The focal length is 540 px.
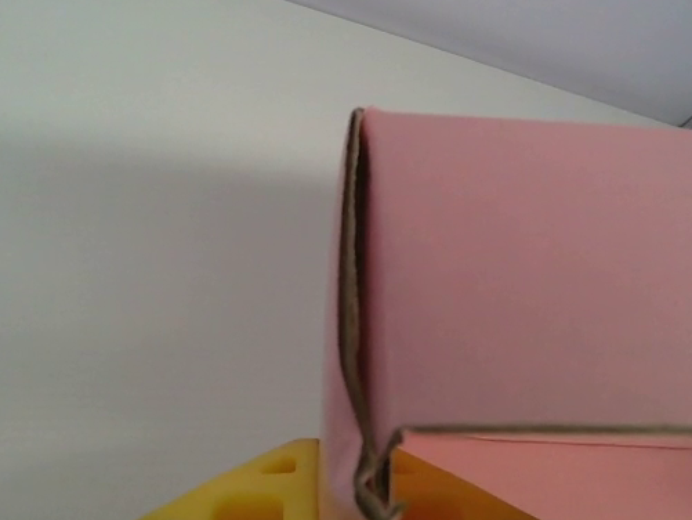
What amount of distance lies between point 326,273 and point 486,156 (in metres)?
0.219

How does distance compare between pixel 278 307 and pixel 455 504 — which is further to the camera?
pixel 278 307

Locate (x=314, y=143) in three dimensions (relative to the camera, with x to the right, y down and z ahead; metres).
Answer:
(-0.021, -0.077, 0.361)

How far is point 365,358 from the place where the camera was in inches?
2.44

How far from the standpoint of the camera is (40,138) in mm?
270

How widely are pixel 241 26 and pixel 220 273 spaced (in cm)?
21.4

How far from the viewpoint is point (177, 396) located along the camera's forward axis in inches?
9.06

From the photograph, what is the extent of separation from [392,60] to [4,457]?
400 mm

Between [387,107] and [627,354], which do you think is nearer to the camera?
[627,354]

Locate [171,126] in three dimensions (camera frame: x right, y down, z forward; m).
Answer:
(-0.101, -0.077, 0.313)

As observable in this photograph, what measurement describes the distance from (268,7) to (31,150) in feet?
0.772

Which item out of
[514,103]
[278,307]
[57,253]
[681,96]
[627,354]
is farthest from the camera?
[681,96]

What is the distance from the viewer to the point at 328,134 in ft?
1.220

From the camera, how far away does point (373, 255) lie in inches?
2.75

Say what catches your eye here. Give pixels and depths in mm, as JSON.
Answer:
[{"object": "paper box", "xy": [564, 273], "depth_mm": 69}]

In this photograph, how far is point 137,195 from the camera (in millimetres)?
277

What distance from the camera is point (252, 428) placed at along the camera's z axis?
0.776 ft

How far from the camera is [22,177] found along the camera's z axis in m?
0.254
